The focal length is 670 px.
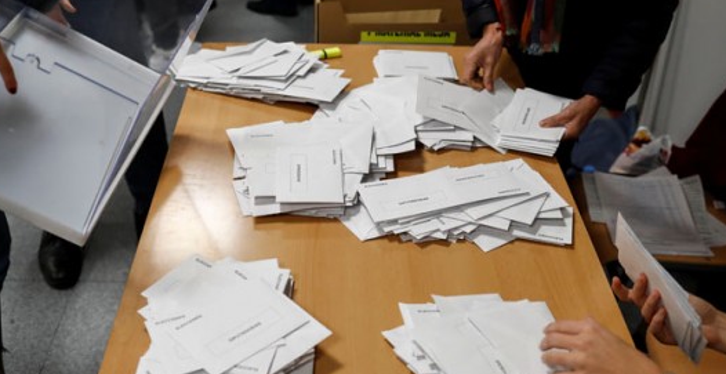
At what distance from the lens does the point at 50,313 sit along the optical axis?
1938mm

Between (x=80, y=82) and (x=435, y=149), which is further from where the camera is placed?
(x=435, y=149)

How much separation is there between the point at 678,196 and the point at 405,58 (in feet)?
2.61

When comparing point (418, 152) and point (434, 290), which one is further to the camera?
point (418, 152)

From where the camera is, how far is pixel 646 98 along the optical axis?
2.67 m

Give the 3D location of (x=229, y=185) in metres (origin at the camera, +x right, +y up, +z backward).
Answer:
(-0.25, 0.00, -1.26)

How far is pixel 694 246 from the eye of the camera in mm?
1617

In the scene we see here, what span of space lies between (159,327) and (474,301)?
466 mm

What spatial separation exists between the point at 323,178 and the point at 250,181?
0.13m

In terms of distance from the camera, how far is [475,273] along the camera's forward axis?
110cm

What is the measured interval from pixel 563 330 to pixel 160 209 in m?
0.71

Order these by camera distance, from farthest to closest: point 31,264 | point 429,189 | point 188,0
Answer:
point 31,264 > point 188,0 > point 429,189

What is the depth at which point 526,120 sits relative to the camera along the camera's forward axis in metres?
1.44

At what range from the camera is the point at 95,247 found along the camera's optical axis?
85.3 inches

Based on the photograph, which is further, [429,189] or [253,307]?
[429,189]

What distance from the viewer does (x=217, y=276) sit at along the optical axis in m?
1.04

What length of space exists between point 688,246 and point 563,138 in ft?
1.54

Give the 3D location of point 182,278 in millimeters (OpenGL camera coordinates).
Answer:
(-276, -140, -1040)

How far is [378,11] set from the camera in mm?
1990

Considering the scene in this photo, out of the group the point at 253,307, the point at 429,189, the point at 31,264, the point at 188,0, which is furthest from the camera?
the point at 31,264

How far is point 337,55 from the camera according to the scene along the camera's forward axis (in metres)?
1.69

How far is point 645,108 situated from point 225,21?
2.14 metres

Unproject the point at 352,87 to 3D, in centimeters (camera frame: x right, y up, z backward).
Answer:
(-2, 23, -156)
